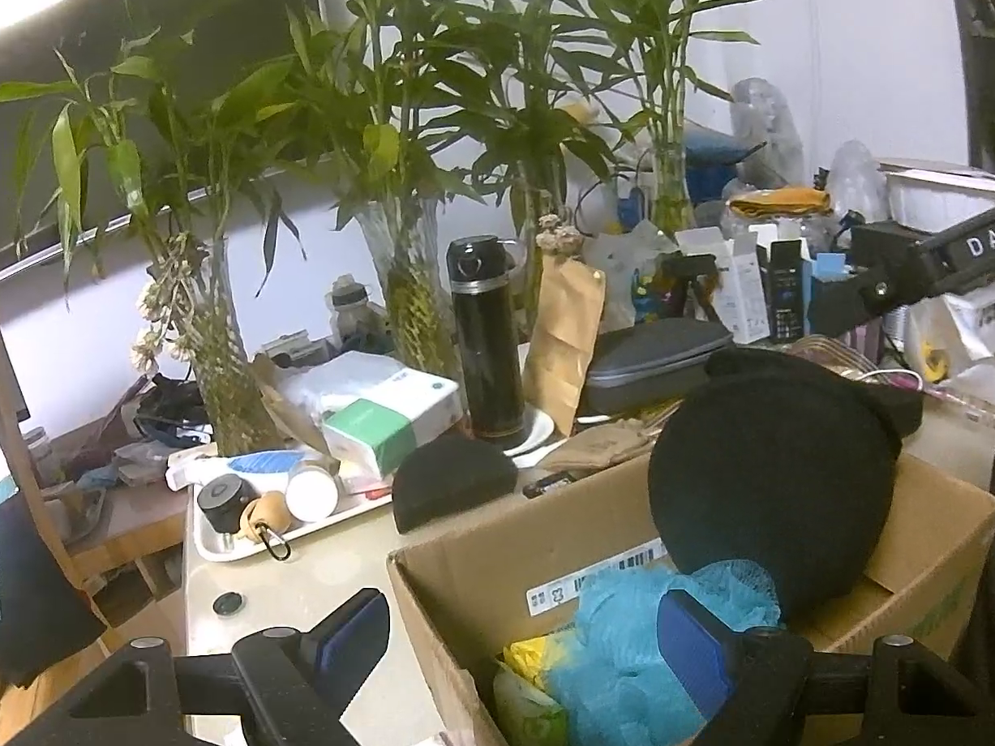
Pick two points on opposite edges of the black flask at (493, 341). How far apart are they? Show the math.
Physical size ~ 6.5 cm
Edges: (459, 346), (517, 338)
Apparent size = sqrt((517 - 459)**2 + (346 - 338)**2) = 59 px
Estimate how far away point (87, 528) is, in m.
0.81
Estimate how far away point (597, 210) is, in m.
1.31
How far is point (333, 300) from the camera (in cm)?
103.4
